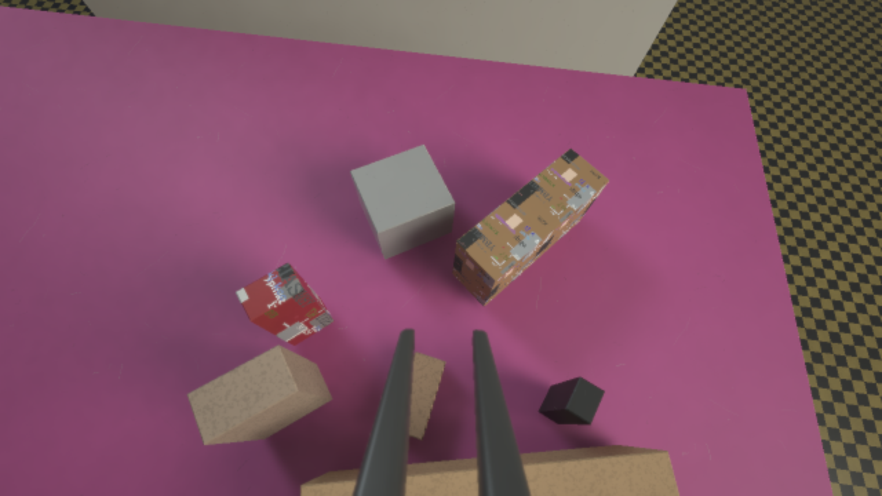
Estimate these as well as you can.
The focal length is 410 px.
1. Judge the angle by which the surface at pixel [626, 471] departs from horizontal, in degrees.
0°.
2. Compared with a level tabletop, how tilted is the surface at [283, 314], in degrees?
90°.
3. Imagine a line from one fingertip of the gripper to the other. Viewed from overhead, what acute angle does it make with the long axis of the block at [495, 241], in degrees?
42°.
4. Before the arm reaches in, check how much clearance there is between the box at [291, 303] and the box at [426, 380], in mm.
73 millimeters.
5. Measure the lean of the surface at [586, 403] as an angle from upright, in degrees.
90°.
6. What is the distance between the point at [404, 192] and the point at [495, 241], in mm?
84 millimeters.
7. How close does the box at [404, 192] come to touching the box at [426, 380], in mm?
87 millimeters.
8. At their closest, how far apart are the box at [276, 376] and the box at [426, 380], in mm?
50 millimeters.
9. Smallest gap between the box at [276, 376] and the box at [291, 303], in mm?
22 millimeters.
